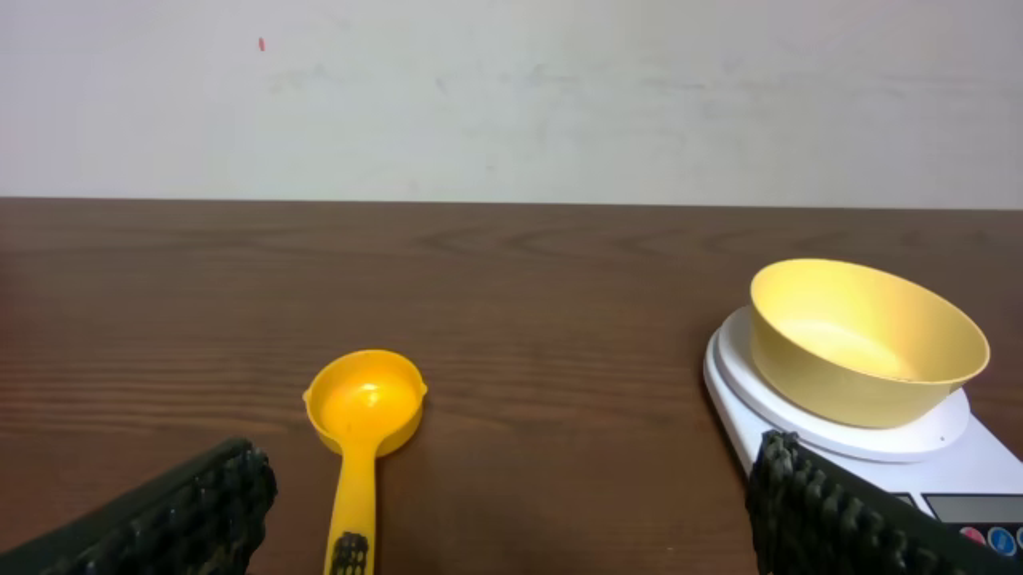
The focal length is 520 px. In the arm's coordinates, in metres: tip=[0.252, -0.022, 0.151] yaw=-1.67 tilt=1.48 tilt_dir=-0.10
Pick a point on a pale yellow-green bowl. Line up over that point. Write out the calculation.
Pale yellow-green bowl: pixel (868, 348)
Spot straight below the gripper: below the image
Error right in the image ~ 0.230 m
Error up in the image ~ 0.195 m
Image right, in the arm's axes = (cos(yaw), sin(yaw)) = (cos(-1.67), sin(-1.67)) = (-0.099, -0.995)
Image up, in the arm's axes = (-sin(yaw), cos(yaw)) = (0.995, -0.099)
Move = error right * image right + error up * image up = 0.230 * (-0.099, -0.995) + 0.195 * (0.995, -0.099) = (0.171, -0.248) m
New position = tip + move = (0.252, -0.022) + (0.171, -0.248) = (0.423, -0.270) m
Distance to move = sqrt(0.171**2 + (-0.248)**2) = 0.301 m
Lined up already (within 0.02 m)? 0.301 >= 0.02, so no
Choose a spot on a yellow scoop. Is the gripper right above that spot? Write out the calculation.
Yellow scoop: pixel (363, 393)
Spot straight below the gripper: below the image
Error right in the image ~ -0.085 m
Error up in the image ~ 0.170 m
Image right, in the arm's axes = (cos(yaw), sin(yaw)) = (cos(-1.67), sin(-1.67)) = (-0.099, -0.995)
Image up, in the arm's axes = (-sin(yaw), cos(yaw)) = (0.995, -0.099)
Move = error right * image right + error up * image up = -0.085 * (-0.099, -0.995) + 0.170 * (0.995, -0.099) = (0.178, 0.068) m
New position = tip + move = (0.252, -0.022) + (0.178, 0.068) = (0.430, 0.046) m
Distance to move = sqrt(0.178**2 + 0.068**2) = 0.191 m
Lined up (within 0.02 m)? 0.191 >= 0.02, so no
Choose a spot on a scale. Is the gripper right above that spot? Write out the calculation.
Scale: pixel (935, 460)
Spot straight below the gripper: below the image
Error right in the image ~ 0.232 m
Error up in the image ~ 0.124 m
Image right, in the arm's axes = (cos(yaw), sin(yaw)) = (cos(-1.67), sin(-1.67)) = (-0.099, -0.995)
Image up, in the arm's axes = (-sin(yaw), cos(yaw)) = (0.995, -0.099)
Move = error right * image right + error up * image up = 0.232 * (-0.099, -0.995) + 0.124 * (0.995, -0.099) = (0.100, -0.243) m
New position = tip + move = (0.252, -0.022) + (0.100, -0.243) = (0.352, -0.265) m
Distance to move = sqrt(0.100**2 + (-0.243)**2) = 0.263 m
Lined up (within 0.02 m)? 0.263 >= 0.02, so no
